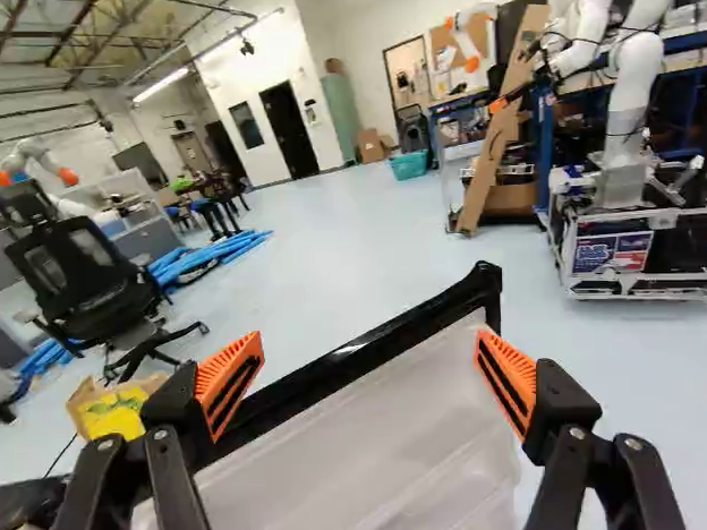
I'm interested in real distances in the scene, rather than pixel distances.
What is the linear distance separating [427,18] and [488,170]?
16.087 feet

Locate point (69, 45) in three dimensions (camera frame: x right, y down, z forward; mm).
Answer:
(-5539, -4283, 5395)

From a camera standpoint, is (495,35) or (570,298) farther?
(495,35)

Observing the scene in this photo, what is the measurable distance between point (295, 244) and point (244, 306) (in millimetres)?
1086

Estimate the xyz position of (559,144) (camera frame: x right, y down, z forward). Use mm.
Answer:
(1341, -786, 1719)

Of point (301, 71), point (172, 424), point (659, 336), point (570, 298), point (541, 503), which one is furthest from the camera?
point (301, 71)

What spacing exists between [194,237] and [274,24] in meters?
4.555

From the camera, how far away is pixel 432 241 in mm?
2165

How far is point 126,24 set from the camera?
17.450ft

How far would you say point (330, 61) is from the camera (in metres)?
5.757

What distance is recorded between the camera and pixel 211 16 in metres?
5.852

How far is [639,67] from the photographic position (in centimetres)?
86.7

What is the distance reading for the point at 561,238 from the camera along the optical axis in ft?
3.986

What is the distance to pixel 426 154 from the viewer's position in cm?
406.0

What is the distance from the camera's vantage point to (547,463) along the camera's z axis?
8.8 cm

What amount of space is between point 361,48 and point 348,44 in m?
0.296

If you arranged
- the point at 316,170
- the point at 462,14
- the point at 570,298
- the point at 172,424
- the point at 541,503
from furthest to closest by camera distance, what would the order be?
the point at 316,170 → the point at 462,14 → the point at 570,298 → the point at 172,424 → the point at 541,503

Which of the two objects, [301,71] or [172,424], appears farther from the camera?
[301,71]

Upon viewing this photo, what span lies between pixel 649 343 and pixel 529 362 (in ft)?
4.397

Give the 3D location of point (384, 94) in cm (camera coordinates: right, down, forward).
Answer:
(66.7, -357.9, 581.8)

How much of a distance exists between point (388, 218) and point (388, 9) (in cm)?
475.5

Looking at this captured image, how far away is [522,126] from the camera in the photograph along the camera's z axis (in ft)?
7.168

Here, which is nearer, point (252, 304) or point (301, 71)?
point (252, 304)
